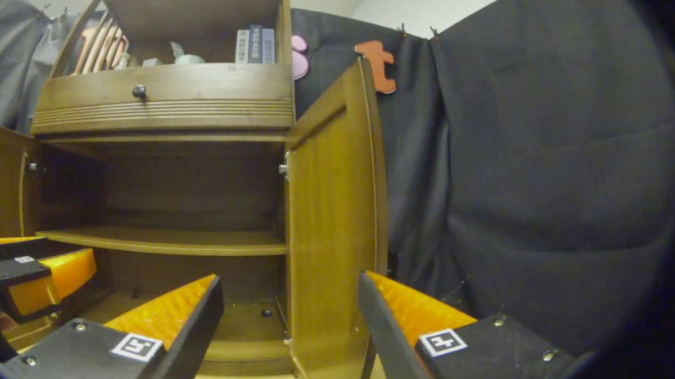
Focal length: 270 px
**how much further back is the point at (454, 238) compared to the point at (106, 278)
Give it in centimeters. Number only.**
54.5

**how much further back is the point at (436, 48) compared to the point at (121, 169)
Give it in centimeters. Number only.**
61.7

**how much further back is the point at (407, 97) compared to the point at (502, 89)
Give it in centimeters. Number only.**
24.4

